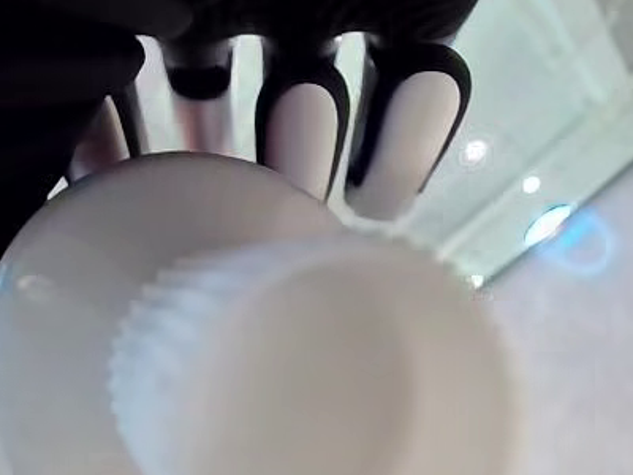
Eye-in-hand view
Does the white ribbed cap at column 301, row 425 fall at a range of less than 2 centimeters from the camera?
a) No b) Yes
a)

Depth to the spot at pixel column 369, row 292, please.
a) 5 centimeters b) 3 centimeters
a)

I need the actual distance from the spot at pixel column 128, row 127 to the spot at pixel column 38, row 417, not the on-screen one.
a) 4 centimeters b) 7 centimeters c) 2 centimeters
b)

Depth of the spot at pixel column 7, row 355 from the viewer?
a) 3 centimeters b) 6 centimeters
b)

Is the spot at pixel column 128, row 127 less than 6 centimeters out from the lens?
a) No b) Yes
a)

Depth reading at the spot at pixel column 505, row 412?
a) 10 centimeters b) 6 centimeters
b)

